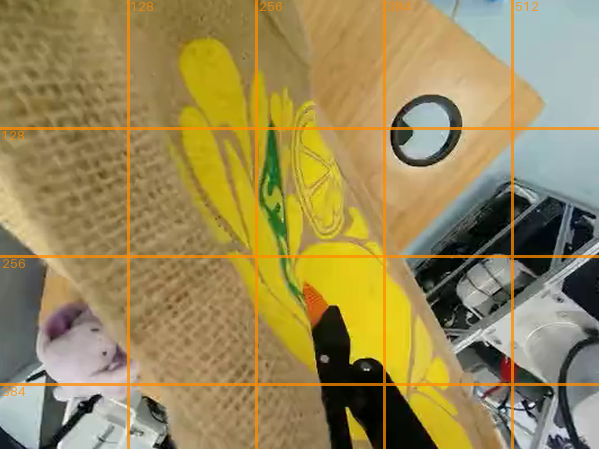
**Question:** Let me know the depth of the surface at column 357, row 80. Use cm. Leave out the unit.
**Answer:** 40

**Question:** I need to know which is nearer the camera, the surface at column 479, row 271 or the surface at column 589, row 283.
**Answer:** surface at column 589, row 283

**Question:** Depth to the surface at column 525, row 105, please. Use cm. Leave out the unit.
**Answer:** 37

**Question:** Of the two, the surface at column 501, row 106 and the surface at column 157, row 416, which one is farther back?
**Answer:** surface at column 157, row 416

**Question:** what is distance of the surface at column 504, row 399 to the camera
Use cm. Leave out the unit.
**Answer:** 77

